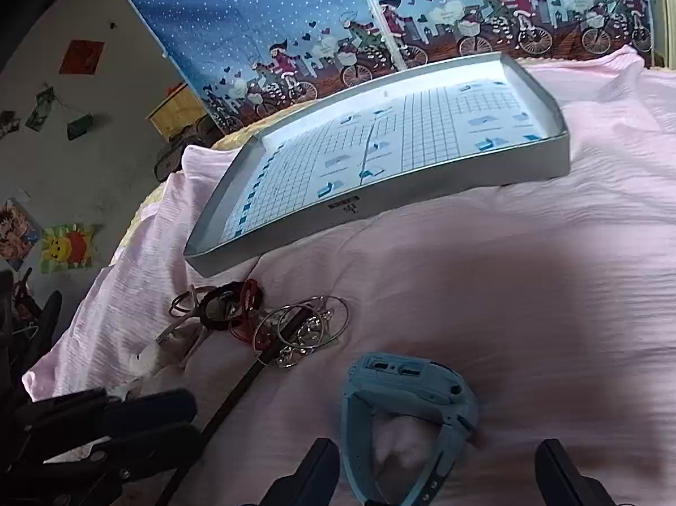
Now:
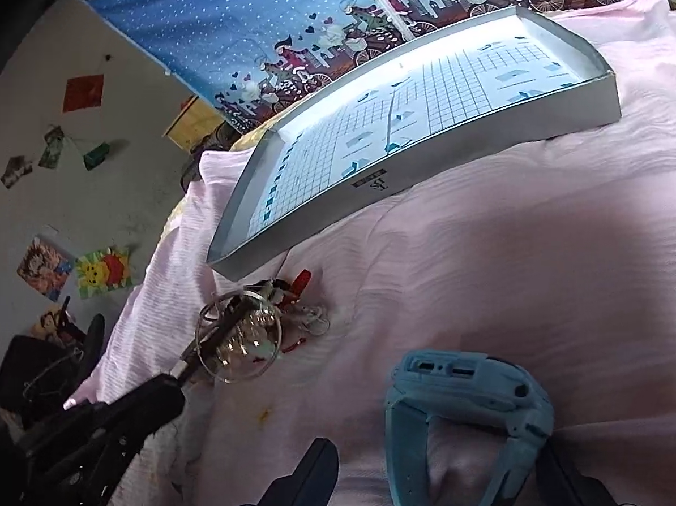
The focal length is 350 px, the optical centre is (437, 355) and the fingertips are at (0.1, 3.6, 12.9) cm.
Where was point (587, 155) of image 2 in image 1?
[533, 204]
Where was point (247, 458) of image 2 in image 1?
[214, 437]
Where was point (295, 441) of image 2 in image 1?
[261, 426]
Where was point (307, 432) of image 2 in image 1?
[271, 415]
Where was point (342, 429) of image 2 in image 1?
[302, 415]
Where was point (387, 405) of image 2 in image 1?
[343, 396]
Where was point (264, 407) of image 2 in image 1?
[232, 392]
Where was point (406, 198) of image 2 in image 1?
[373, 224]
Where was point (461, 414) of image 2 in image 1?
[405, 406]
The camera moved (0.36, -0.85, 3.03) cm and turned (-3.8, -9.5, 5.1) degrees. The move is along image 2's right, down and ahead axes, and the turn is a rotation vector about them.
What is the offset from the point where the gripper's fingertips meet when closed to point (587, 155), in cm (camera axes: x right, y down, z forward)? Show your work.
Same point in image 1: (533, 204)
Lens distortion: too large to triangulate
Depth by eye ~ 15.0 cm
Right of the camera ~ 8.0 cm
Down from the camera ~ -10.6 cm
Offset = (right, down, depth) - fingertips = (8.0, -10.6, 15.0) - (0.1, 3.6, 12.9) = (7.9, -14.2, 2.1) cm
Would closing now pinch that exact spot? no
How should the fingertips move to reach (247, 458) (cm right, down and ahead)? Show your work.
Same point in image 1: (214, 437)
Lens distortion: too large to triangulate
Depth by eye ~ 14.0 cm
Right of the camera ~ -8.8 cm
Down from the camera ~ 4.8 cm
Offset = (right, down, depth) - fingertips = (-8.8, 4.8, 14.0) - (0.1, 3.6, 12.9) = (-8.9, 1.2, 1.1) cm
Would closing now pinch that exact spot? no
